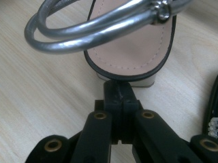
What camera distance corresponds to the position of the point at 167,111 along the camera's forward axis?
0.410ft

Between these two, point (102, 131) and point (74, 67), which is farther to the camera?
point (74, 67)

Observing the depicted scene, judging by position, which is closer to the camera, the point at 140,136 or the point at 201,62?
the point at 140,136

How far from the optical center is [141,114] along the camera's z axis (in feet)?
0.239

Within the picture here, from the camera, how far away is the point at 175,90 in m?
0.128

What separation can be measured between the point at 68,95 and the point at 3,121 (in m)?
0.070

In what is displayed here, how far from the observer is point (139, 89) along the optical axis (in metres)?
0.131

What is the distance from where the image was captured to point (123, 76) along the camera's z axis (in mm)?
89

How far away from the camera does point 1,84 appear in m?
0.146

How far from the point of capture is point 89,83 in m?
0.137

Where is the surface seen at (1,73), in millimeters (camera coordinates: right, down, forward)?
(-112, -8, 148)

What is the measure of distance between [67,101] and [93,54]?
0.206 feet

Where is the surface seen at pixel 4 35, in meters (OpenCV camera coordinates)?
(-0.115, -0.052, 0.157)

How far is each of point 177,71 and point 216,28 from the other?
0.171 feet

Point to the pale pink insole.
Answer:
(131, 43)

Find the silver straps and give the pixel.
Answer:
(94, 28)

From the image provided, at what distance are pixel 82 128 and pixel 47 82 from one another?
2.19 inches

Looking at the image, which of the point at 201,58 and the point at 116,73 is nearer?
the point at 116,73

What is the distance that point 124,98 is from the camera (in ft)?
0.265
